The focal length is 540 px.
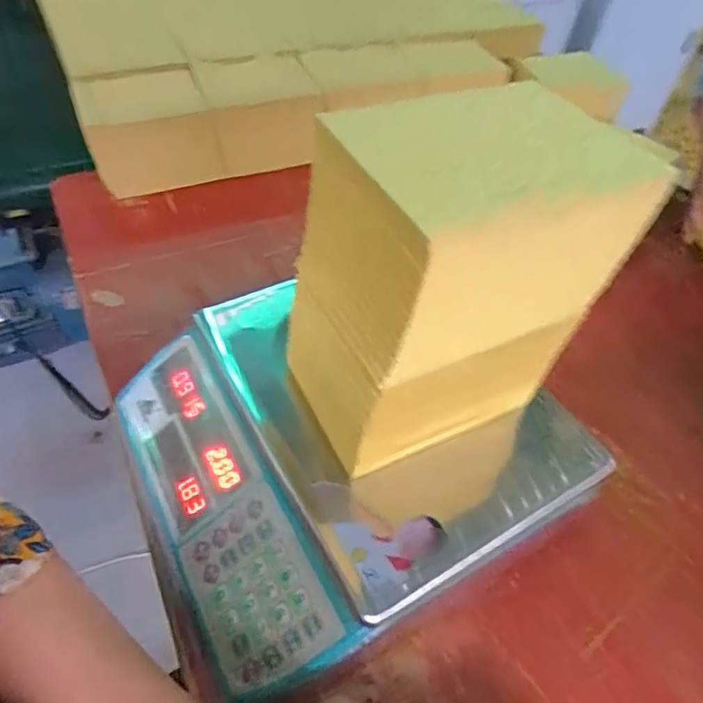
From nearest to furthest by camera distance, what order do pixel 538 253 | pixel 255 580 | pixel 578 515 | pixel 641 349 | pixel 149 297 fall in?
pixel 538 253
pixel 255 580
pixel 578 515
pixel 641 349
pixel 149 297

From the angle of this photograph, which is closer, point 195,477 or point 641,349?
point 195,477

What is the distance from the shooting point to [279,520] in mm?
384

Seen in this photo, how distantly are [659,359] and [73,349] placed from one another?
122.7 centimetres

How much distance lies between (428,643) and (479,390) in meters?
0.20

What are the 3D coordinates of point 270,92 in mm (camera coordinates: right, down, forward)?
(-130, -414, 857)

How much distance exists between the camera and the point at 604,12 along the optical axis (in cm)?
211.2

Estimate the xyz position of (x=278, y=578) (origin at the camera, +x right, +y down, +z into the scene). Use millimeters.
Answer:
(-50, 156, 368)

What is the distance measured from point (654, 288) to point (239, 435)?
561 millimetres

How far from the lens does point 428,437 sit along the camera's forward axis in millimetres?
389

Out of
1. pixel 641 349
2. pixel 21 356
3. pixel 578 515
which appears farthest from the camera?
pixel 21 356

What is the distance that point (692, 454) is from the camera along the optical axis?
54.8 centimetres

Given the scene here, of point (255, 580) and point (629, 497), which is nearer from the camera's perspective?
point (255, 580)

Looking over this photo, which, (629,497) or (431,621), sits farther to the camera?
(629,497)

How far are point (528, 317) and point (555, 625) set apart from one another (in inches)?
10.04

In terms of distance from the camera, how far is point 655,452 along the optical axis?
21.15 inches

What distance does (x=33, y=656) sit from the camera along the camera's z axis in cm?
29.7

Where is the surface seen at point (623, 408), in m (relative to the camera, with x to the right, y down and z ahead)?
(0.286, 0.060, 0.563)

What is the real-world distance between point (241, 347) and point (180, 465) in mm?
111

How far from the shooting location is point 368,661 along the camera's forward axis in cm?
39.3

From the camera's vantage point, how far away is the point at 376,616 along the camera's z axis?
0.33 m

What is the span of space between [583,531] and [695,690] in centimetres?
13.0

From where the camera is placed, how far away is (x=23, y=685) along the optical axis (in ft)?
0.96
